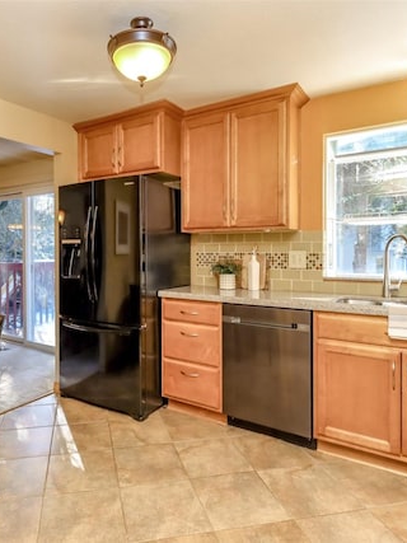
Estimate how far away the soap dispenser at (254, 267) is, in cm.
302.3
